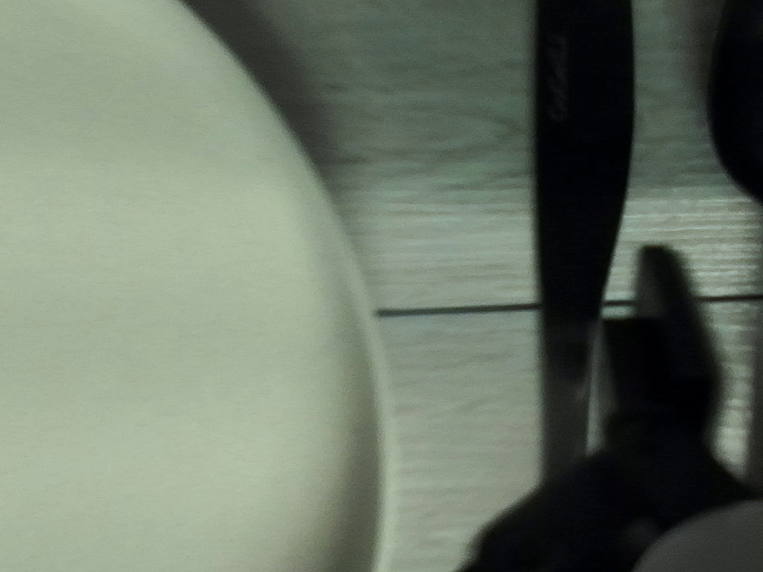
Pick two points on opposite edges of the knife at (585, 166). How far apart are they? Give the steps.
Physical size: about 2.1 cm
Edges: (533, 166), (629, 166)
Size in pixels = 629 - 533 = 96 px
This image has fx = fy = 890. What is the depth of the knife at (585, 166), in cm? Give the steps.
Depth = focal length * physical size / size in pixels = 890 * 2.1 / 96 = 19.5 cm
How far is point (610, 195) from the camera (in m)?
0.197
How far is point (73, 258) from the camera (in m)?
0.210
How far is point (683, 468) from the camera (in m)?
0.108
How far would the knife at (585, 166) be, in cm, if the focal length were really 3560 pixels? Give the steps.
Depth = focal length * physical size / size in pixels = 3560 * 2.1 / 96 = 77.9 cm
